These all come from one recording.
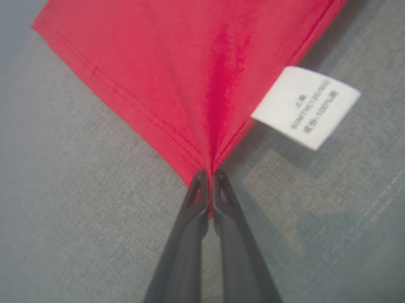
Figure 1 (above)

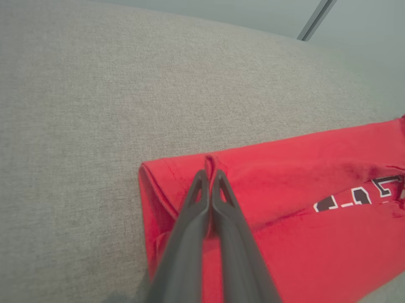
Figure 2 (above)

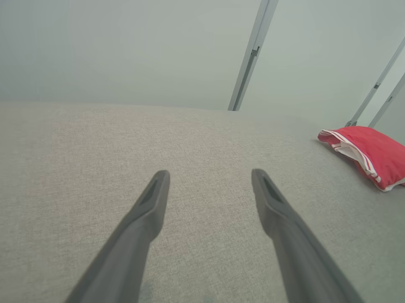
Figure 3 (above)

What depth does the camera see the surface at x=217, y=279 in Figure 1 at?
12.2 cm

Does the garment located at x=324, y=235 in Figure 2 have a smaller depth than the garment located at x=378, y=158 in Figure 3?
Yes

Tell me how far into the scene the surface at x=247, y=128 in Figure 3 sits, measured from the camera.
42.5 cm

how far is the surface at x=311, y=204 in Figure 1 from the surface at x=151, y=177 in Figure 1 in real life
9.9 cm

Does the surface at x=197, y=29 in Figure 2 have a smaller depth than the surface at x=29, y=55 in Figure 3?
Yes

